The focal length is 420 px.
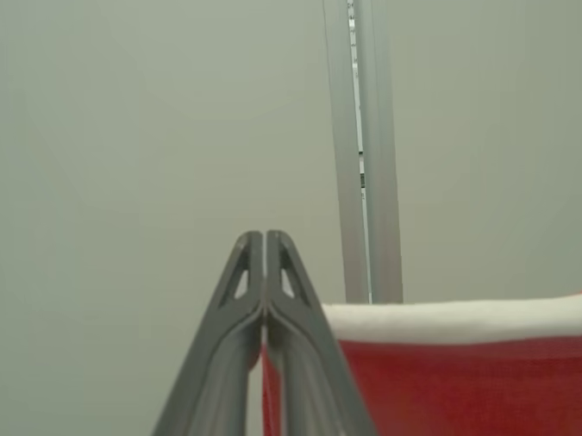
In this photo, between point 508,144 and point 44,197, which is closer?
point 44,197

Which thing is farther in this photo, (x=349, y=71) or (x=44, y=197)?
(x=349, y=71)

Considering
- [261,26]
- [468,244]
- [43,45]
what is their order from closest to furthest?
[43,45]
[261,26]
[468,244]

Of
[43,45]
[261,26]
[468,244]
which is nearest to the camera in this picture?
[43,45]

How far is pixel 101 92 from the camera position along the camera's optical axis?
1.425 feet

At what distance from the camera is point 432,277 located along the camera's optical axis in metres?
0.539

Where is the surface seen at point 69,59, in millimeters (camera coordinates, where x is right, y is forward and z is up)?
(-232, 424, 169)

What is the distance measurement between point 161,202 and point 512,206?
17.08 inches

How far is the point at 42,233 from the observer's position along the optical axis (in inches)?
17.04

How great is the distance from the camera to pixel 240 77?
473mm

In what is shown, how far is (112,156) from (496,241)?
0.476 m

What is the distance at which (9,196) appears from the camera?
1.381ft

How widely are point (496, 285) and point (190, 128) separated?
16.82 inches

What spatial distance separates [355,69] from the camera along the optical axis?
0.499 metres

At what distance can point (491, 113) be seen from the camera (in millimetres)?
540

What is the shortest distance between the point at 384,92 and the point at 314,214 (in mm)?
165

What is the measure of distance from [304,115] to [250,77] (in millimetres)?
76

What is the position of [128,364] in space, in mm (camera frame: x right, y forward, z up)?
(-182, 462, -166)

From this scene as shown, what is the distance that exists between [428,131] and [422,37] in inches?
4.36

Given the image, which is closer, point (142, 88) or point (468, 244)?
point (142, 88)

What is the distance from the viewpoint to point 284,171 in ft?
1.610

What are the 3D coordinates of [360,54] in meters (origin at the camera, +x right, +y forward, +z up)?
(0.082, 0.497, 0.190)

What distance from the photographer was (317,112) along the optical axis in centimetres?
49.5
